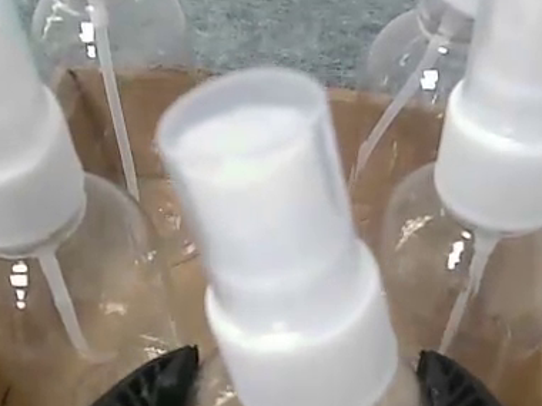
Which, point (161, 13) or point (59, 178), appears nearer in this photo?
point (59, 178)

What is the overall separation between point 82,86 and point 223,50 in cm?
14.9

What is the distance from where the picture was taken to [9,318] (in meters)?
0.13

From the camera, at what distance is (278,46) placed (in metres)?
0.34

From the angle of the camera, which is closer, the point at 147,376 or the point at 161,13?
the point at 147,376

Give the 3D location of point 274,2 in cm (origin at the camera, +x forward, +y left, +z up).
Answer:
(36.0, -0.2, 11.0)

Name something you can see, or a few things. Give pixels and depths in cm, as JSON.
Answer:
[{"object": "neighbour bottle", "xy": [3, 185], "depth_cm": 10.3}]

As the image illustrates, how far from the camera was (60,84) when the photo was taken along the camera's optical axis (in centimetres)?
19.9

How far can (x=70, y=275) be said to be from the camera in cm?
13.0

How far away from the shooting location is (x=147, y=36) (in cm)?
19.6

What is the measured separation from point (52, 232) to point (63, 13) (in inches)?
3.47

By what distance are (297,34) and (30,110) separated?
10.19 inches

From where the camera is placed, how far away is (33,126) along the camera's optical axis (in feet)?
0.33

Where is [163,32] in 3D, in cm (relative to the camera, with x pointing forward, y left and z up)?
(20.0, 3.3, 5.2)

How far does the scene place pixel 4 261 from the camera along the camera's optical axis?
122mm

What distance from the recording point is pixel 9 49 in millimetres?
92

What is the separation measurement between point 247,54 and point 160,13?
5.60 inches
